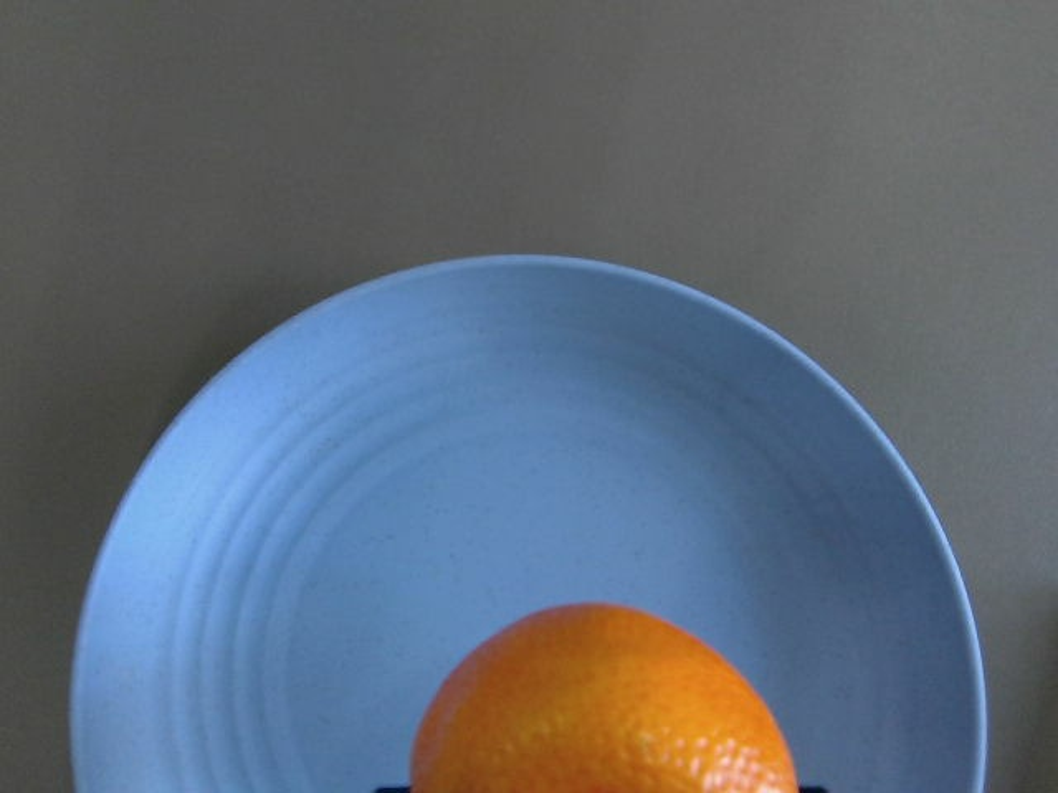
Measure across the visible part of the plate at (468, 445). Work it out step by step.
Physical size ~ 20.8 cm
Edges: (113, 524), (938, 524)
Apparent size = 938 - 113 = 825 px
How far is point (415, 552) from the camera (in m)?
0.22
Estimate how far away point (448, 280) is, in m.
0.20
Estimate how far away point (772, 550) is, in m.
0.21
